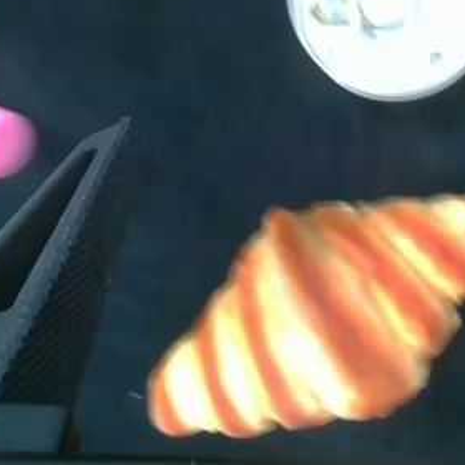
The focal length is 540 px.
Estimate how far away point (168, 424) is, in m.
0.215
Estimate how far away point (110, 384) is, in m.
0.233
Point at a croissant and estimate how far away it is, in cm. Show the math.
Location: (314, 341)
Endpoints: (319, 205), (332, 417)
Size in pixels = sqrt((332 - 319)^2 + (417 - 205)^2) = 212 px
Actual size ≈ 7.5 cm
Distance from the camera = focal length * actual size / size in pixels = 540 * 7.5 / 212 = 19.1 cm
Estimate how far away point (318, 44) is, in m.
0.179
